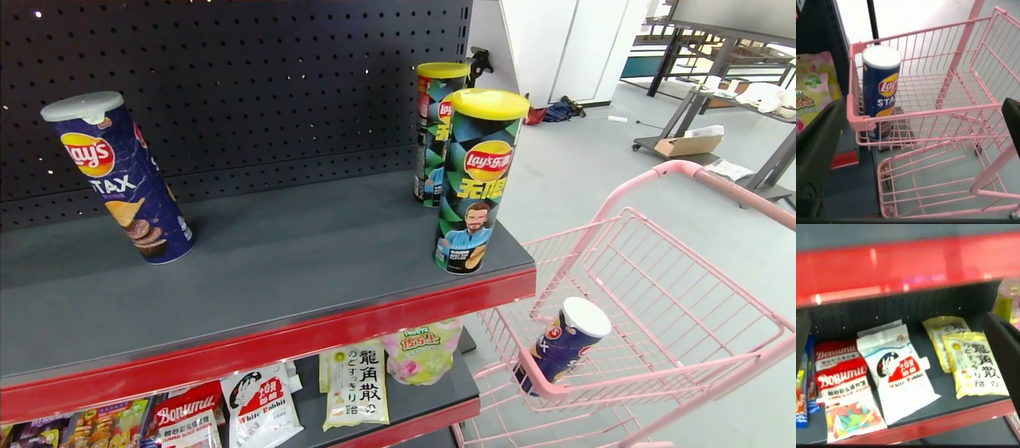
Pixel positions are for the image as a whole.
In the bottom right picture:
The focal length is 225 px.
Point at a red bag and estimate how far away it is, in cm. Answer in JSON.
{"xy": [844, 386], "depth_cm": 51.5}
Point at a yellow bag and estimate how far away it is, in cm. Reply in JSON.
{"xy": [971, 358], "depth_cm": 58.6}
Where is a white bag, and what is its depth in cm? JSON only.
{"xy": [892, 369], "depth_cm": 54.3}
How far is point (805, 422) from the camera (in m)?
0.475
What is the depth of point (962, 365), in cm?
56.9
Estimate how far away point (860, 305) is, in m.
0.618
